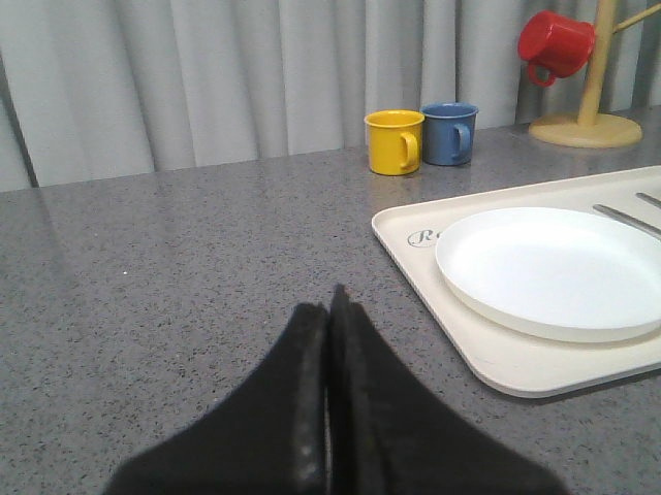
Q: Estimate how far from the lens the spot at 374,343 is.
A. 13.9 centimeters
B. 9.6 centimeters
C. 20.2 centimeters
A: B
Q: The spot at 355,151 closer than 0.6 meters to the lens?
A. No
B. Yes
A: A
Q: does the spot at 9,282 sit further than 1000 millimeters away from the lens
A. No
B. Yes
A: A
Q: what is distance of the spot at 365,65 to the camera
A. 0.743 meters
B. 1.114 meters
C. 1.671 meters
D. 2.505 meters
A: A
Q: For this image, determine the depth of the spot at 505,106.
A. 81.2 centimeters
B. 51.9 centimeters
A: A
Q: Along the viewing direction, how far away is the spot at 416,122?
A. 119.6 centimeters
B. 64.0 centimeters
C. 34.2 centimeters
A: B
